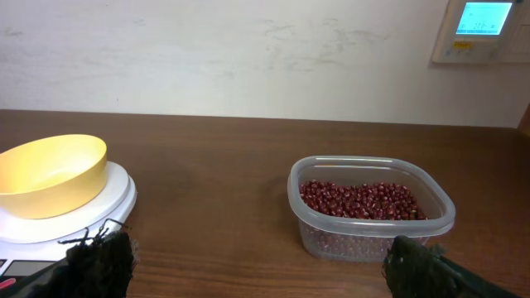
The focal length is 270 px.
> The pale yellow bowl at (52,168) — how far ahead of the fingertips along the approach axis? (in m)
About 0.228 m.
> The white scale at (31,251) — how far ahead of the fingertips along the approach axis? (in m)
About 0.126 m.
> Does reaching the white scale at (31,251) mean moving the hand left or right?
Easy: left.
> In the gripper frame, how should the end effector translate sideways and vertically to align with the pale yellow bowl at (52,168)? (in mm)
Shift 273 mm left and 95 mm down.
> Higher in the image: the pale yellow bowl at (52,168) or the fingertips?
The pale yellow bowl at (52,168) is higher in the image.
